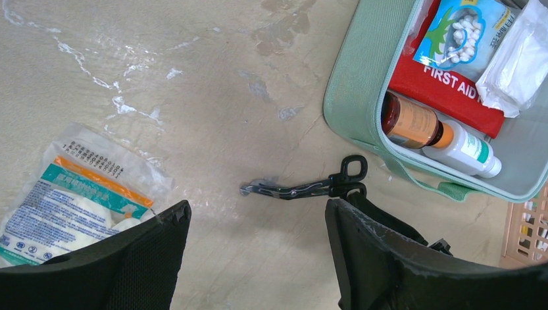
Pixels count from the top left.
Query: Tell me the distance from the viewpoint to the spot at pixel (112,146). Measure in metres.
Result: 0.231 metres
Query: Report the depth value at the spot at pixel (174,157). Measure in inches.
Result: 9.9 inches
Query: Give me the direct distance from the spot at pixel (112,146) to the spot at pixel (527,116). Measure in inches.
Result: 17.6 inches
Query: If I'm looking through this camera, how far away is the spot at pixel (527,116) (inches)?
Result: 13.0 inches
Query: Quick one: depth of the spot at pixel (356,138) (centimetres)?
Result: 26.1 centimetres
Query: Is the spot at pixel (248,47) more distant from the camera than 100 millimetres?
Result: yep
